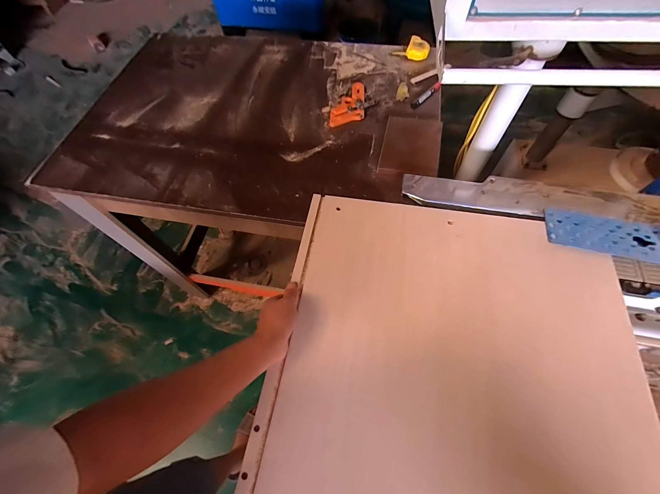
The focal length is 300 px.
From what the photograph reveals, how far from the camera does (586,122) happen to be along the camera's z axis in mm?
2094

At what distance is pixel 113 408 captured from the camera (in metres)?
0.33

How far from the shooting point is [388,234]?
615mm

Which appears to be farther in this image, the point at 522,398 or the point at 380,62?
the point at 380,62

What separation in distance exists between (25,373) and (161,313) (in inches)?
27.84

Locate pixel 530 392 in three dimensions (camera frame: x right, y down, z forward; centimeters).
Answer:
(31.0, 22.5, 45.9)

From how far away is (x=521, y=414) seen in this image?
449mm

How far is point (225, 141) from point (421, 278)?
62.5 centimetres

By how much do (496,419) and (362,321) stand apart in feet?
0.81

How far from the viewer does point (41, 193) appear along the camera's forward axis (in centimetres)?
164.8

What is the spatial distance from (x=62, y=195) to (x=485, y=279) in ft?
3.29

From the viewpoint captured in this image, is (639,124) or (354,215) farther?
(639,124)

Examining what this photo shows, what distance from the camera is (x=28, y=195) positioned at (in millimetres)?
1635

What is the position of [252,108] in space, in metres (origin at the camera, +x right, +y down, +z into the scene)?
(-0.226, -0.405, 0.868)

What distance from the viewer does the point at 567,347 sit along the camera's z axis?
484mm

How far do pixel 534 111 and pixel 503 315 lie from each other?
195.9cm

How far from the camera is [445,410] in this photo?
1.538 ft

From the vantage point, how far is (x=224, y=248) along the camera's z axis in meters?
1.61

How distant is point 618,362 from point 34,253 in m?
2.55

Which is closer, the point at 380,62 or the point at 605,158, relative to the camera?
the point at 380,62

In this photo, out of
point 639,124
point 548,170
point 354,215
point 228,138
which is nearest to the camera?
point 354,215

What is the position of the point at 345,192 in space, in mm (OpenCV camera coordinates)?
(38, -130, 707)

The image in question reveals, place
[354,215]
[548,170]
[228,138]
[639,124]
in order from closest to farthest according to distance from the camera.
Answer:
[354,215]
[228,138]
[548,170]
[639,124]
